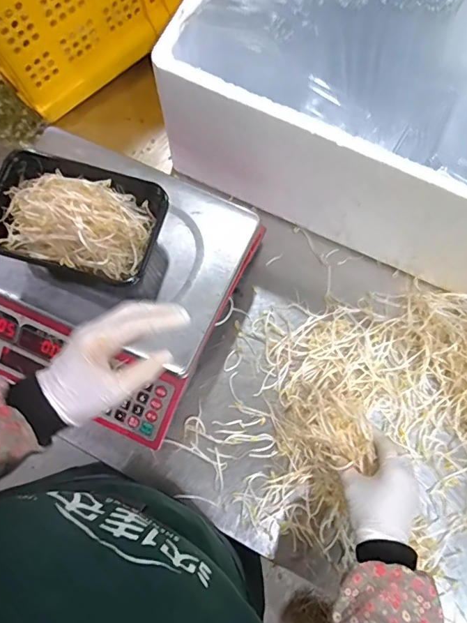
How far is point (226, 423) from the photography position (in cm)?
60.1

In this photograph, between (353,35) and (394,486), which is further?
(353,35)

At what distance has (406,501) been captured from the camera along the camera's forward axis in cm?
46.2

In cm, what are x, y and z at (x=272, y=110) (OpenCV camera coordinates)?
(4.4, -21.5, 52.2)

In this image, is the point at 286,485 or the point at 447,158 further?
the point at 447,158

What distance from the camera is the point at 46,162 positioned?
1.716 ft

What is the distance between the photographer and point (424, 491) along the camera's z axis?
22.56 inches

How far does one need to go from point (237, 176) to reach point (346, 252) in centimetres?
18.8

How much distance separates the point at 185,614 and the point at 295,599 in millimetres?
1139

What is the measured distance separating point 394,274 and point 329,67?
281mm

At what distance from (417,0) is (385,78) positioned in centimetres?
9.4

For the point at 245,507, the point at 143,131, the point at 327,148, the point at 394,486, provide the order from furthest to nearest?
the point at 143,131 → the point at 245,507 → the point at 327,148 → the point at 394,486

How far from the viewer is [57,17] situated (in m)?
0.636

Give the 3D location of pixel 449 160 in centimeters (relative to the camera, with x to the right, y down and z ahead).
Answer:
(29.8, -20.5, 64.6)

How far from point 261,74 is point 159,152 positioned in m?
0.197

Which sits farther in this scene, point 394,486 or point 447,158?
point 447,158

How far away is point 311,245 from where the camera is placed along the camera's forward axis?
0.676 meters

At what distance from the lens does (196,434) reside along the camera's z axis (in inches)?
23.47

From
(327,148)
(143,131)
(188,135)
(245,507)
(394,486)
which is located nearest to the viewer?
(394,486)

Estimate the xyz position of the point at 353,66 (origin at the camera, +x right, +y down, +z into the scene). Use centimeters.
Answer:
(15.1, -30.1, 59.7)

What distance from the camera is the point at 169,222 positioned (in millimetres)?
566

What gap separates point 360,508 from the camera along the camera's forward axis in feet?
1.514

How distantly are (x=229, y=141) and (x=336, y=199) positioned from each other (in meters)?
0.155
